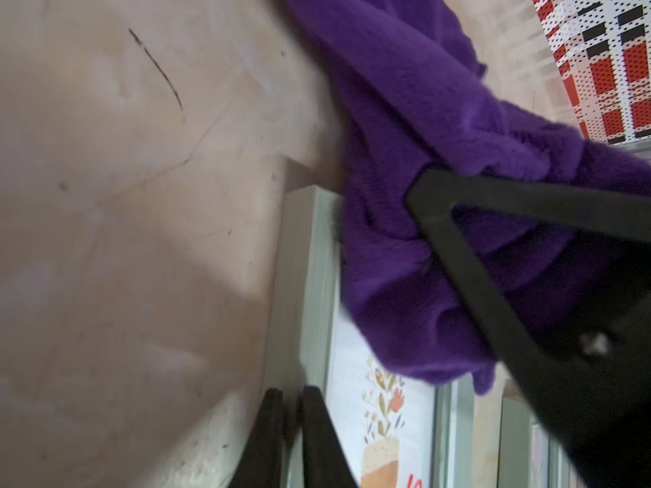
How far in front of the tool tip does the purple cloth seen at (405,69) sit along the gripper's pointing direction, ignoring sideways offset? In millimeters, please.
51 millimetres

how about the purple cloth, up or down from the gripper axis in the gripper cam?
Up

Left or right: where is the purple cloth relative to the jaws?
Right

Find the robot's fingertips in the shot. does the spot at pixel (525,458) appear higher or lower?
Lower

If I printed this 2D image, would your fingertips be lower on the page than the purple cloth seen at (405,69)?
Yes

